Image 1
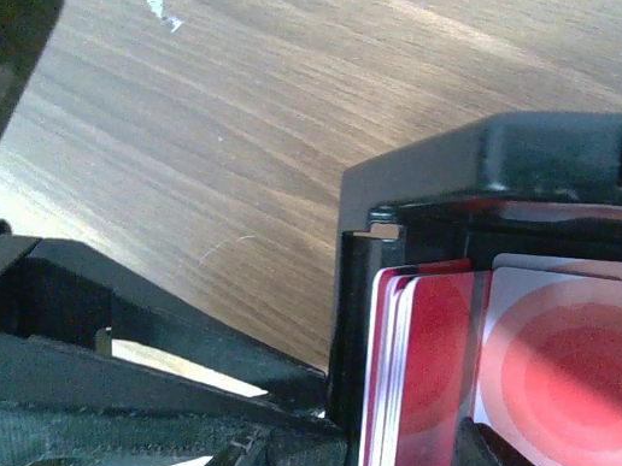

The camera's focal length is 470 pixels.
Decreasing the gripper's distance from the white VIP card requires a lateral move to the right.
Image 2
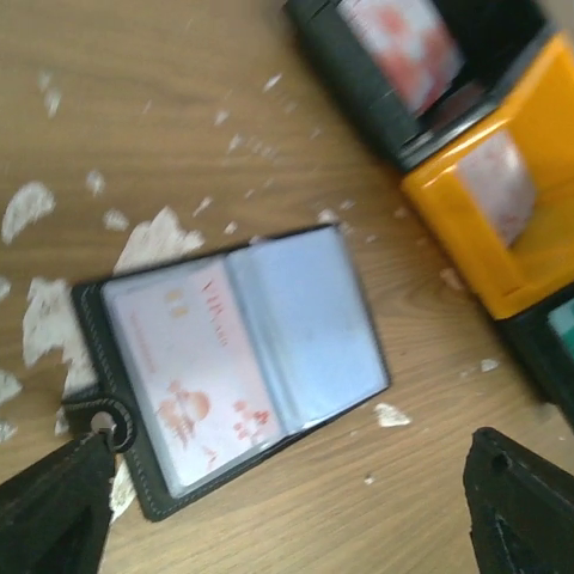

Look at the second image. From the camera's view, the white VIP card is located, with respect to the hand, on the left.
